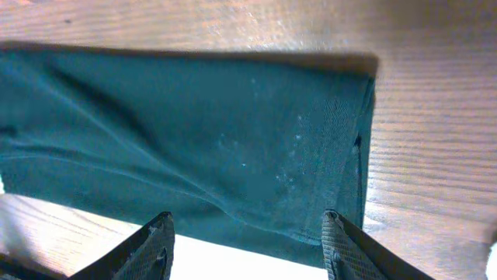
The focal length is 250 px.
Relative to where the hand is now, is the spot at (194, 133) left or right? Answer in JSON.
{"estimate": "left"}
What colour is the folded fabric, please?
Dark teal
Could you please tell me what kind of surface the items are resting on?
A wooden surface
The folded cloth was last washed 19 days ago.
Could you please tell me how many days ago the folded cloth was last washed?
19 days ago
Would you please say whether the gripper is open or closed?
The gripper is open.
